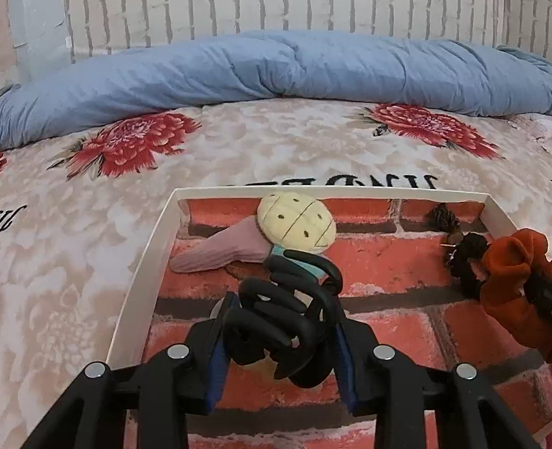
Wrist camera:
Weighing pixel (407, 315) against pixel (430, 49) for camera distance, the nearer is pixel (407, 315).
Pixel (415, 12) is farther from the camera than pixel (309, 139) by 35.5cm.
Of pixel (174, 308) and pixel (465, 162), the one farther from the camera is pixel (465, 162).
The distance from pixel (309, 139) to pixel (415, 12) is 91.6cm.
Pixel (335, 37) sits 60.1cm from the camera.
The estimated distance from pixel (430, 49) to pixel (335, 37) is 27.3cm.
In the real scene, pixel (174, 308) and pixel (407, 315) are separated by 16.5cm, point to point.
